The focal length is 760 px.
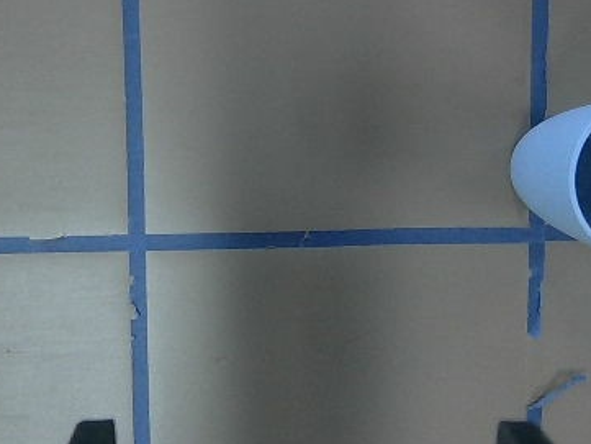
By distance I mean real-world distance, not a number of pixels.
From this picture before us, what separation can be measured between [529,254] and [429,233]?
0.207 feet

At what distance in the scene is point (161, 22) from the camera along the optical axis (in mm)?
438

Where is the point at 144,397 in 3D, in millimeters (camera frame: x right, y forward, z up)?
(-93, 472, -108)

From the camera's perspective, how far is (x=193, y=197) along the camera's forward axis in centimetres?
45.6

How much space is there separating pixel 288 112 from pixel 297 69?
26 millimetres

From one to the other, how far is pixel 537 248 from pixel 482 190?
0.163ft

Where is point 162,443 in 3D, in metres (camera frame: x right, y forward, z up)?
(-0.083, 0.478, -0.138)

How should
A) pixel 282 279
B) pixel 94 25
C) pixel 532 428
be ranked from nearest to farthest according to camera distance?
pixel 532 428 < pixel 94 25 < pixel 282 279

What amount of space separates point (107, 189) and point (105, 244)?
0.111 feet

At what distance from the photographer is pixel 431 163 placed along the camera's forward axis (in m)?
0.465

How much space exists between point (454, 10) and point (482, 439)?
0.266m

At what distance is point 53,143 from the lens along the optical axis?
1.455 feet

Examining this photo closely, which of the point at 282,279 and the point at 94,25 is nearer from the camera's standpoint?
the point at 94,25

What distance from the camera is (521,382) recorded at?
0.491 metres

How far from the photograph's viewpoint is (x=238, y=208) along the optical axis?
1.506 feet

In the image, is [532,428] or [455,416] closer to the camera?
[532,428]

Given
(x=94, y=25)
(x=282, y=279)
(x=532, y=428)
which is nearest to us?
(x=532, y=428)

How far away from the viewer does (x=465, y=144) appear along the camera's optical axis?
1.525ft

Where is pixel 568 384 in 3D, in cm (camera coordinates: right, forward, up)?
(17.0, 49.4, -10.1)

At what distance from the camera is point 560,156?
391 millimetres

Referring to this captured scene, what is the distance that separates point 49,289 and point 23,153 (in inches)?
3.31

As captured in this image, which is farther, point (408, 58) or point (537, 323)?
point (537, 323)

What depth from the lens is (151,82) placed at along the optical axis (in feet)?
1.453
